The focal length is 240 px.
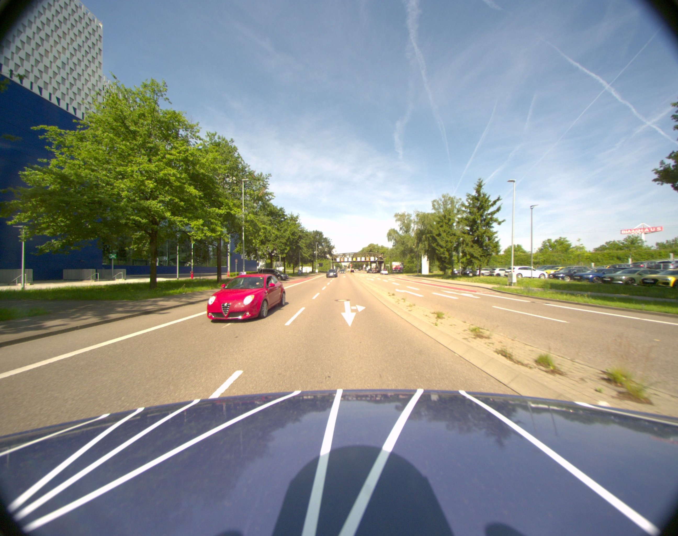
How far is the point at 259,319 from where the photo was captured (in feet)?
24.3

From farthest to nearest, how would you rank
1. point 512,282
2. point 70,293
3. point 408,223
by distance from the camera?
point 408,223 > point 512,282 > point 70,293

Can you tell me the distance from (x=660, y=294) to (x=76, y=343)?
2641 centimetres

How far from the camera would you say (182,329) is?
697 centimetres

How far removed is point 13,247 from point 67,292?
12.4 m

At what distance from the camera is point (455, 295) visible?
15474 mm

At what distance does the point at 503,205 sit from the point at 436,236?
1087cm

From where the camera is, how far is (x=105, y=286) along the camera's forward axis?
64.2ft

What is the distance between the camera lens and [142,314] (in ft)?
29.1

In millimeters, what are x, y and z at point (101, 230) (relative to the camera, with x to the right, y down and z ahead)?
(-12748, -2150, 12695)

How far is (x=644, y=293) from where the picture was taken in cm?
1496

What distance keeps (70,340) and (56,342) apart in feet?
0.77

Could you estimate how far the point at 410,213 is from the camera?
71.0m

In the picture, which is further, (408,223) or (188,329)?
(408,223)

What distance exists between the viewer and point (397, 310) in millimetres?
8457

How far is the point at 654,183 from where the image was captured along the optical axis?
1045 centimetres

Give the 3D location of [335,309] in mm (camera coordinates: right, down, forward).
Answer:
(-215, 1610, 9863)

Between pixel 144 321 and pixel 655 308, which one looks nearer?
pixel 144 321

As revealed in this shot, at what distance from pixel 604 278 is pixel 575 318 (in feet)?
60.1

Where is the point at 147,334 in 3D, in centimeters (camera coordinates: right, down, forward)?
(-529, 175, 654)

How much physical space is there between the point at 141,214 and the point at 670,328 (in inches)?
890

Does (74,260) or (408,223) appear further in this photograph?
(408,223)

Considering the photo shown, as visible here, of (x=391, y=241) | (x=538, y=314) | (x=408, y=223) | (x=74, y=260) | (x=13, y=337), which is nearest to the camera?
(x=13, y=337)
